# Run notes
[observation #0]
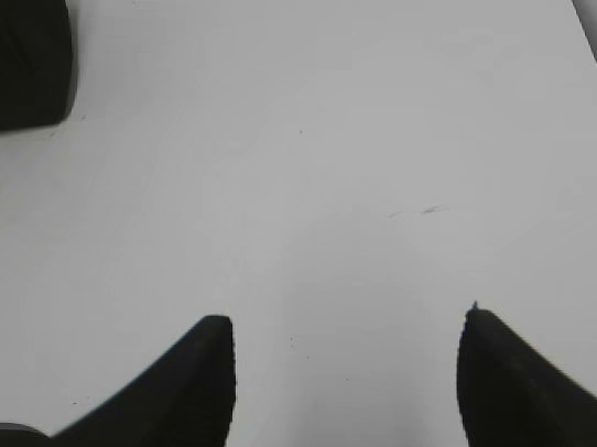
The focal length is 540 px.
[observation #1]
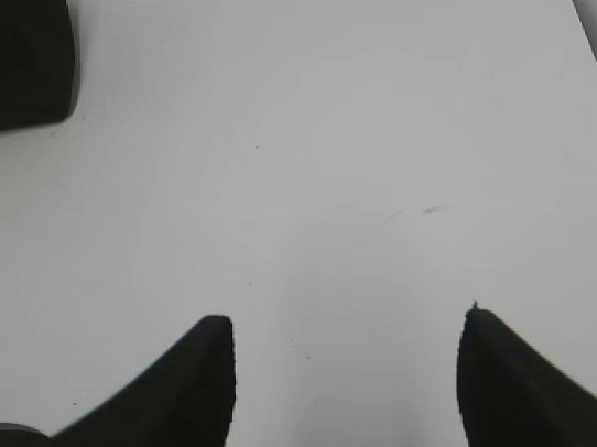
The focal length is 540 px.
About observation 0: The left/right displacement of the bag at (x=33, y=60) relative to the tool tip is 0.19 m to the left.
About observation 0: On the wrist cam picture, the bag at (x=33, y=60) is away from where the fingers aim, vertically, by 0.04 m up.
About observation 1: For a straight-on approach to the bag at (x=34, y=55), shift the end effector 0.19 m to the left and 0.04 m up.
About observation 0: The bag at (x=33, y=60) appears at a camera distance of 0.33 m.
